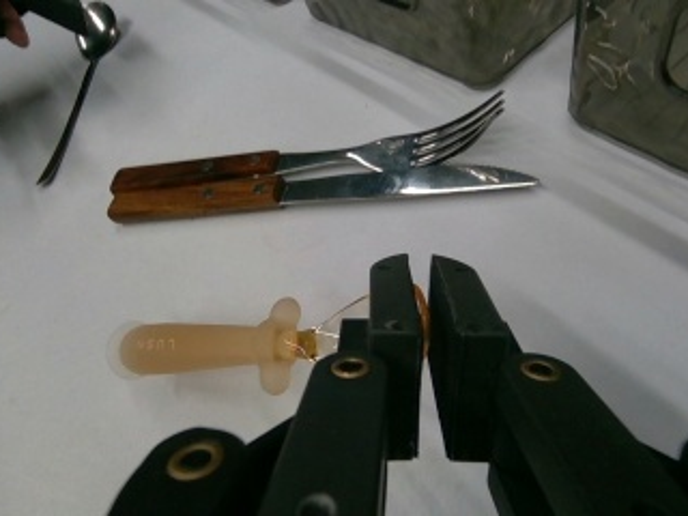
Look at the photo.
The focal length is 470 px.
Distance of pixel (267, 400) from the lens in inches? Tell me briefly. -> Roughly 6.5 in from the viewpoint.
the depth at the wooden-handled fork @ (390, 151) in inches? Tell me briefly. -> Looks like 7.9 in.
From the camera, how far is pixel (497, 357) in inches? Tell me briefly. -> I'd estimate 2.9 in.
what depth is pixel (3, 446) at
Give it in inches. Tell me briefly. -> Close to 7.7 in.
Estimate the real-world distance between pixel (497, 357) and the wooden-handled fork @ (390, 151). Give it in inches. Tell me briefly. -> Just about 5.6 in.
